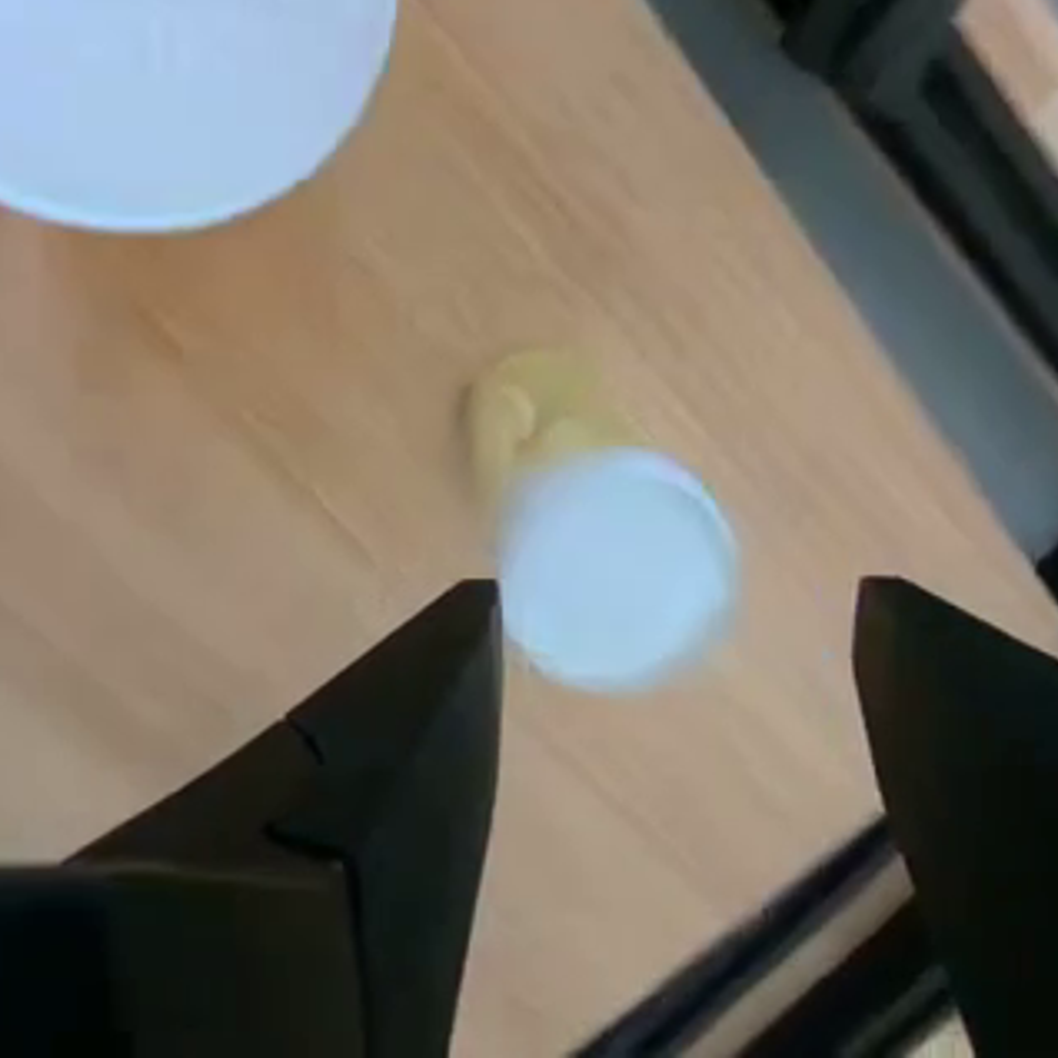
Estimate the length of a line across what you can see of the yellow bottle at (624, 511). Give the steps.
Actual size ≈ 2.3 cm
Endpoints: (493, 540), (711, 493)
Size in the image = √((711 - 493)² + (540 - 493)²) = 223 px
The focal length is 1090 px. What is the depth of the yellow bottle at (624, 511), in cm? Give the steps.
Distance = focal length · actual size / size in the image = 1090 · 2.3 / 223 = 11.2 cm
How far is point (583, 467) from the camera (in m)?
0.113
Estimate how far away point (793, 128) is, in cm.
21.1
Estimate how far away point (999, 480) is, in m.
0.248
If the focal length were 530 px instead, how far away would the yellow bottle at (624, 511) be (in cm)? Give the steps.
Distance = focal length · actual size / size in the image = 530 · 2.3 / 223 = 5.5 cm
